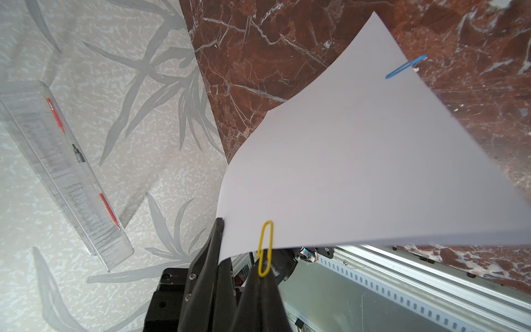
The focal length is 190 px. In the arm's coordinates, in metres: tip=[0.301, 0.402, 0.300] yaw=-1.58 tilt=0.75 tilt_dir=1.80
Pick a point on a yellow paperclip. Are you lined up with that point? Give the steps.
Yellow paperclip: pixel (262, 274)
Spot straight below the gripper: (397, 113)
Error right in the picture ~ 0.005 m (as if seen from straight overhead; perspective puts the point's pixel left of the landing spot)
Error up in the picture ~ 0.011 m (as if seen from straight overhead; perspective puts the point's pixel below the landing spot)
Picture right, in the arm's axes = (cos(yaw), sin(yaw)) = (cos(-1.58), sin(-1.58)) = (-0.009, -1.000)
Picture up, in the arm's axes = (-sin(yaw), cos(yaw)) = (1.000, -0.009)
Move = error right * picture right + error up * picture up = 0.005 * (-0.009, -1.000) + 0.011 * (1.000, -0.009) = (0.011, -0.005) m
Target = tip + move = (0.301, 0.402) + (0.011, -0.005) = (0.312, 0.397) m
Distance to move = sqrt(0.011**2 + (-0.005)**2) = 0.012 m
Lined up (within 0.02 m)? 0.012 < 0.02, so yes
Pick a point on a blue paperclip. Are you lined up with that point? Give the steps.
Blue paperclip: pixel (421, 58)
Spot straight below the gripper: (397, 113)
Error right in the picture ~ 0.002 m
Error up in the picture ~ 0.066 m
Picture right, in the arm's axes = (cos(yaw), sin(yaw)) = (cos(-1.58), sin(-1.58)) = (-0.009, -1.000)
Picture up, in the arm's axes = (-sin(yaw), cos(yaw)) = (1.000, -0.009)
Move = error right * picture right + error up * picture up = 0.002 * (-0.009, -1.000) + 0.066 * (1.000, -0.009) = (0.066, -0.003) m
Target = tip + move = (0.301, 0.402) + (0.066, -0.003) = (0.367, 0.399) m
Distance to move = sqrt(0.066**2 + (-0.003)**2) = 0.066 m
Lined up (within 0.02 m)? 0.066 >= 0.02, so no
